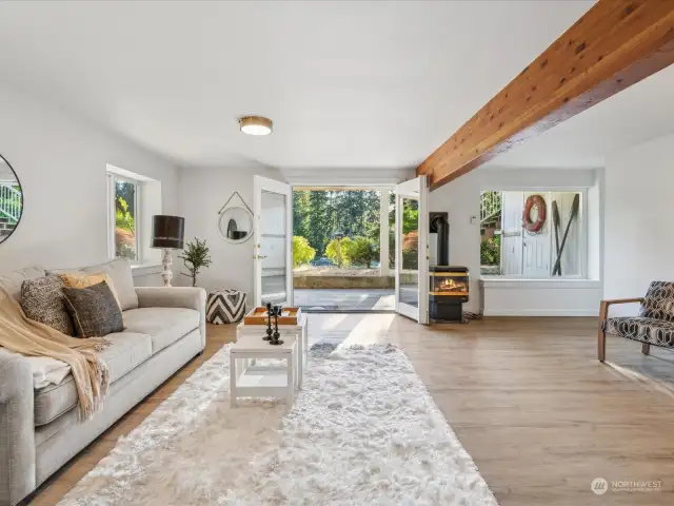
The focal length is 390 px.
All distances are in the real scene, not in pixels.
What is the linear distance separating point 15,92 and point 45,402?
2.51m

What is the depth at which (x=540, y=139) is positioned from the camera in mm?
4363

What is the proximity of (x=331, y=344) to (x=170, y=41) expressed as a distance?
9.97 ft

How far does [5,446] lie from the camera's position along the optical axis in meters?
1.58

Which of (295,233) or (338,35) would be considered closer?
(338,35)

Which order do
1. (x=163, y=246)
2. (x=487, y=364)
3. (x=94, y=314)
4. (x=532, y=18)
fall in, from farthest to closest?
(x=163, y=246) > (x=487, y=364) > (x=94, y=314) > (x=532, y=18)

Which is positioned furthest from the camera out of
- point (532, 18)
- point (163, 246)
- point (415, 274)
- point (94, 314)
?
point (415, 274)

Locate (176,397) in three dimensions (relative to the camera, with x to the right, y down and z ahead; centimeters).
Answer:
(-111, 100, 269)

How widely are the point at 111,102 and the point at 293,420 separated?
115 inches

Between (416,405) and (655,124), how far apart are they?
365 centimetres

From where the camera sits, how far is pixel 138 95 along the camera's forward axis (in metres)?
3.07

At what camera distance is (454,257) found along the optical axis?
6.04m

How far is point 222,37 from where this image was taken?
2.18 meters

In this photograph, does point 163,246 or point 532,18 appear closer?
point 532,18

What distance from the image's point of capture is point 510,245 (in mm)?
6941

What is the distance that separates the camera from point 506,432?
2.28m

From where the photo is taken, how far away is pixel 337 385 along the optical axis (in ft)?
9.54

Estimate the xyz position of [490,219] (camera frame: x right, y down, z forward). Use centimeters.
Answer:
(296, -64, 749)

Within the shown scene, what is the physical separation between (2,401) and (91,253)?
2658mm

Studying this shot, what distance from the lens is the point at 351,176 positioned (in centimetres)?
604

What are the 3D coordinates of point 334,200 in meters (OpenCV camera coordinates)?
(-0.08, -1.62, 12.06)

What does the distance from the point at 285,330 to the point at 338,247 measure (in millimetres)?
8361

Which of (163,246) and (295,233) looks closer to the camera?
(163,246)
